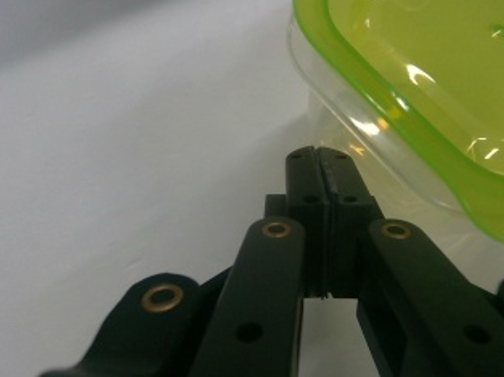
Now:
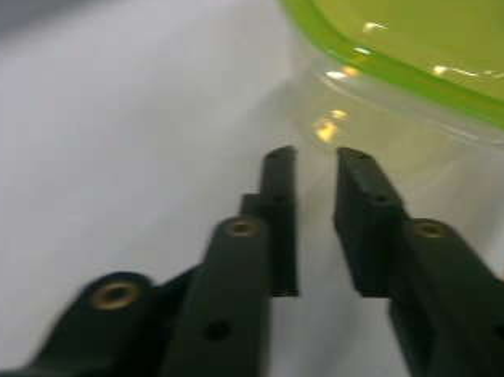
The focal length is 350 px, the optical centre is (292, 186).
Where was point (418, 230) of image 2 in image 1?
on the gripper
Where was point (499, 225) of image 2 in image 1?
out of view
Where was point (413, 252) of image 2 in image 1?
on the gripper
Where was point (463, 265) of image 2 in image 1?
on the gripper
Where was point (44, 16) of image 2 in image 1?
out of view
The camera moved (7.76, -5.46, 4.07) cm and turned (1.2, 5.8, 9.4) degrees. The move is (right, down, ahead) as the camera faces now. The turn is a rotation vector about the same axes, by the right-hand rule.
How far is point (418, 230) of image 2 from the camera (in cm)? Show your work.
Same point in image 1: it moves with the camera, so can't triangulate
Depth ≈ 7.5 cm
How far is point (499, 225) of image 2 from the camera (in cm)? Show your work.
Same point in image 1: out of view, so can't triangulate
Depth ≈ 14.3 cm
